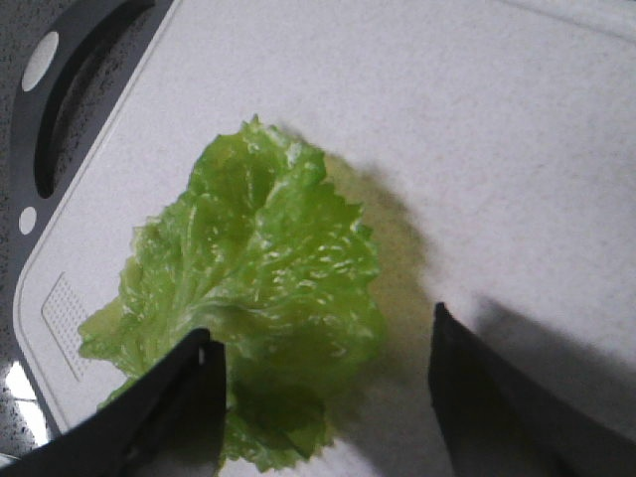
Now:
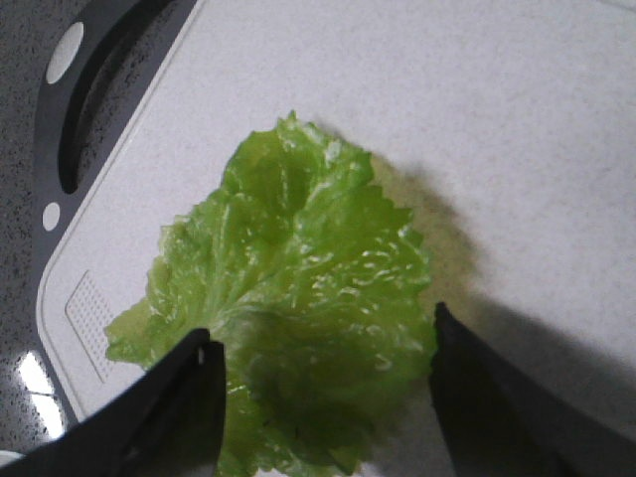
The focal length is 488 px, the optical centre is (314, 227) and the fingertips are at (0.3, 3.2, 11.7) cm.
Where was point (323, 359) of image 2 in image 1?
[281, 348]
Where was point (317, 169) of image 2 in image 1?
[280, 169]
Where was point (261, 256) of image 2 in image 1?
[227, 253]
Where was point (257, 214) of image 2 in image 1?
[223, 213]
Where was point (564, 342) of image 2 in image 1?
[506, 327]
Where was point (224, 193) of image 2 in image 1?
[190, 194]
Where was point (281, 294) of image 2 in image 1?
[245, 289]
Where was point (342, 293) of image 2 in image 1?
[300, 286]
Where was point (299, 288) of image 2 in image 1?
[261, 282]
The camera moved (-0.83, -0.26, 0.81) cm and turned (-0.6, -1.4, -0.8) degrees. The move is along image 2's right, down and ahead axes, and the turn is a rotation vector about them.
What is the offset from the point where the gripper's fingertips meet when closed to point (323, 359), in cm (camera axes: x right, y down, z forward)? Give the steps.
In image 1: (281, 348)
Lens distortion: small
Without the rotation = (281, 348) rotated by (0.6, 1.4, 0.8) degrees = (291, 342)
Disparity in x = 291 − 323 = -32 px
Pixels from centre = 291 − 314 = -23 px
Depth = (focal length × move right − pixels from centre × move ahead) / disparity = (488 × (-0.83) − (-23) × 0.81) / (-32) = (-405.04 − (-18.63)) / (-32) = -386.41 / (-32) = 12.1 cm
Right of the camera = (x − centre x) × depth / focal length = (323 − 314) × 12.1 / 488 = 0.2 cm
Down from the camera = (y − centre y) × depth / focal length = (359 − 227) × 12.1 / 488 = 3.3 cm
Offset = (right, down, depth) − fingertips = (0.2, 3.3, 12.1) − (0.3, 3.2, 11.7) = (-0.1, 0.1, 0.4) cm
Between the fingers? yes
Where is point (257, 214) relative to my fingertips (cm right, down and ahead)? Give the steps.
In image 1: (223, 213)
Lens distortion: small
Without the rotation = (223, 213) rotated by (0.6, 1.4, 0.8) degrees = (235, 207)
Disparity in x = 235 − 257 = -22 px
Pixels from centre = 235 − 314 = -79 px
Depth = (focal length × move right − pixels from centre × move ahead) / disparity = (488 × (-0.83) − (-79) × 0.81) / (-22) = (-405.04 − (-63.99)) / (-22) = -341.05 / (-22) = 15.5 cm
Right of the camera = (x − centre x) × depth / focal length = (257 − 314) × 15.5 / 488 = -1.8 cm
Down from the camera = (y − centre y) × depth / focal length = (214 − 227) × 15.5 / 488 = -0.4 cm
Offset = (right, down, depth) − fingertips = (-1.8, -0.4, 15.5) − (0.3, 3.2, 11.7) = (-2.1, -3.6, 3.8) cm
Between the fingers? no
